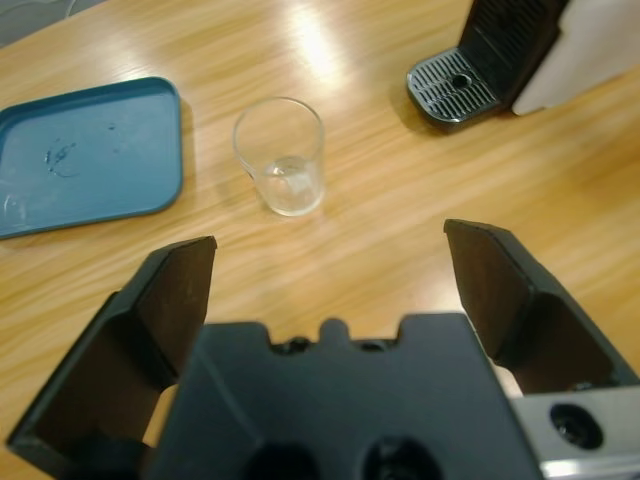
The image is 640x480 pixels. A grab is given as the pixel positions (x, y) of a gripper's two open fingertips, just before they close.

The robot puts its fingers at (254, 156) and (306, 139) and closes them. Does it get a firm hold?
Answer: No

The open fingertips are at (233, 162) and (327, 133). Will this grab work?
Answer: Yes

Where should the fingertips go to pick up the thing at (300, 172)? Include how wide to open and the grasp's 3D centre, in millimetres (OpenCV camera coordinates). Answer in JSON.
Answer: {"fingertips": [[233, 167], [331, 139]], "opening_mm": 90, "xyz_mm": [-39, -93, 261]}

